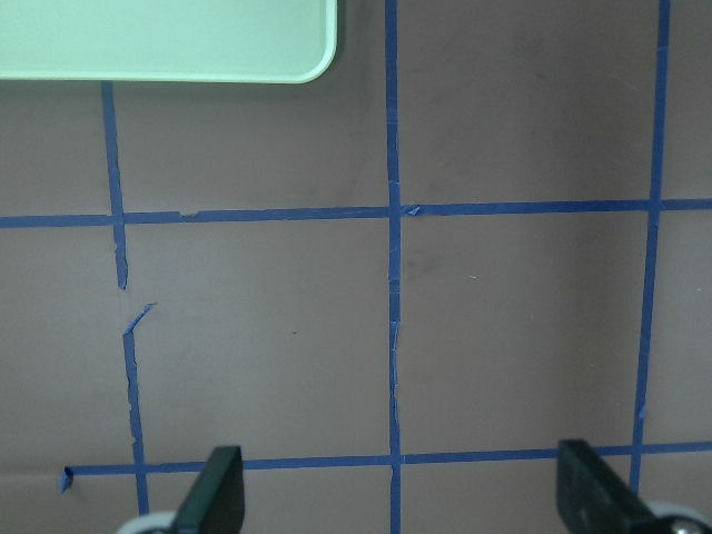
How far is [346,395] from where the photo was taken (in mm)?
491

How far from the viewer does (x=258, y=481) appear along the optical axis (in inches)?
19.80

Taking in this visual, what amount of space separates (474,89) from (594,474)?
1.260 feet

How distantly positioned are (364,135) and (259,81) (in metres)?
0.097

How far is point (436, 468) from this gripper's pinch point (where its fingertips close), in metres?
0.380

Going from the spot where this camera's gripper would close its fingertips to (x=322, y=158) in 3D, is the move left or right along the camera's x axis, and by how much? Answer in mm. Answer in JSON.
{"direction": "left", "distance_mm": 43}

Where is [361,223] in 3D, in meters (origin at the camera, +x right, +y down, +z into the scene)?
(0.003, -0.041, 0.463)

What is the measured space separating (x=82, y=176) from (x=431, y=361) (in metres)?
0.352

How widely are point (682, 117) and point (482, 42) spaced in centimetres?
19.2

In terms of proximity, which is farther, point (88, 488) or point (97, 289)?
point (88, 488)

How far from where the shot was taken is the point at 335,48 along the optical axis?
42.3 centimetres

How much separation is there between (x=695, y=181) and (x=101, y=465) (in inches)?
24.22

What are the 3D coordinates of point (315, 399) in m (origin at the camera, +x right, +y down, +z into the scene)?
(-0.040, 0.125, 0.491)

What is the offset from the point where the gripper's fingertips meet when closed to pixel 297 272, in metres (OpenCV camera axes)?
(-0.066, -0.055, 0.308)

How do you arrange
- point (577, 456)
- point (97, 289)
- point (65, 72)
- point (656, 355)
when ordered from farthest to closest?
point (656, 355) → point (97, 289) → point (65, 72) → point (577, 456)

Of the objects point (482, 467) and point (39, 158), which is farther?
point (482, 467)

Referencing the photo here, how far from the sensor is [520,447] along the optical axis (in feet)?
1.665

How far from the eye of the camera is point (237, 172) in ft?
1.479

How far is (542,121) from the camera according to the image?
453 mm

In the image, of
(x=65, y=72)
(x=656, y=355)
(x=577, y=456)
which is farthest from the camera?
(x=656, y=355)

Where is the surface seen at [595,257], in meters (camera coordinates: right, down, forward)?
(0.220, -0.010, 0.477)

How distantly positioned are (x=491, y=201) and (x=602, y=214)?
10.4cm

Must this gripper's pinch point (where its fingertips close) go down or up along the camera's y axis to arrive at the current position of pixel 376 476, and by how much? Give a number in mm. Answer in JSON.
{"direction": "down", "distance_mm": 146}

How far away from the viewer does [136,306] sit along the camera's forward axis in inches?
18.43

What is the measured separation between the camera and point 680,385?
0.502 meters

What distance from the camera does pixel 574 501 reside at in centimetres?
13.3

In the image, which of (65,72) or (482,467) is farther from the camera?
(482,467)
